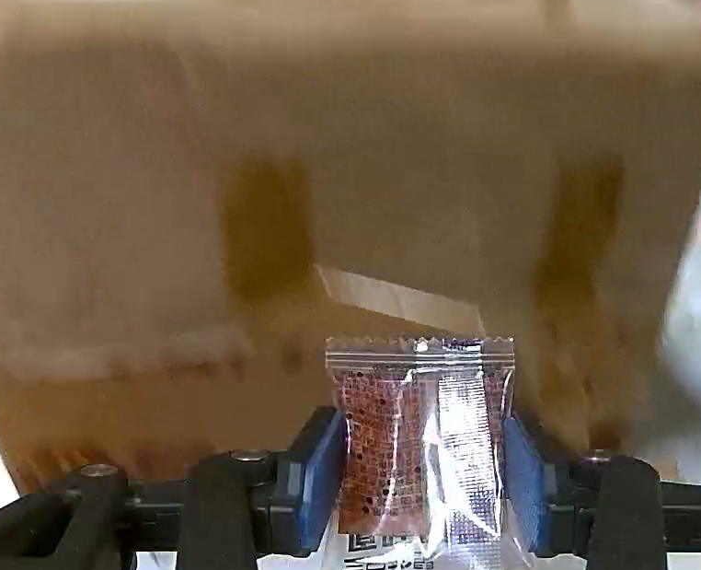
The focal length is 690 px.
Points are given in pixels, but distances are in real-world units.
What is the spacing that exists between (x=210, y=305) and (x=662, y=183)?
0.161 meters

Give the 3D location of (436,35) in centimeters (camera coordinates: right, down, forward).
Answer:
(2.3, -6.8, 17.7)

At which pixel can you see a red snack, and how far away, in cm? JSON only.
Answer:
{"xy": [407, 450], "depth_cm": 13.6}

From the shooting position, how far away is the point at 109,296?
0.211 metres

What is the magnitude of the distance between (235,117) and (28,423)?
0.145m

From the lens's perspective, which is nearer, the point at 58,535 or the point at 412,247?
the point at 58,535

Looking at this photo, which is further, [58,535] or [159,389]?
[159,389]

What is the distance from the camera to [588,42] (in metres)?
0.185

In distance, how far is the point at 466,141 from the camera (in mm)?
199

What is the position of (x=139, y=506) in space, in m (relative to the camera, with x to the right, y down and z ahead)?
(-0.031, 0.032, 0.092)

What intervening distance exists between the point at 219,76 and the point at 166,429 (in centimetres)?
13.5

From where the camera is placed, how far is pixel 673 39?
7.53 inches

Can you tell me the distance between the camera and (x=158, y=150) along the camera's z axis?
0.187 metres

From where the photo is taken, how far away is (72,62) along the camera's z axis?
0.552 ft

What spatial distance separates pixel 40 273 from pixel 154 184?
0.050m

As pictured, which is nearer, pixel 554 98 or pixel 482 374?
pixel 482 374

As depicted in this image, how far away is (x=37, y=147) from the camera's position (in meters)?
0.181

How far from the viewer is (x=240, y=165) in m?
0.193

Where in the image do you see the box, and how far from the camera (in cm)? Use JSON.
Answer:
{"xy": [304, 154], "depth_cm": 19.4}
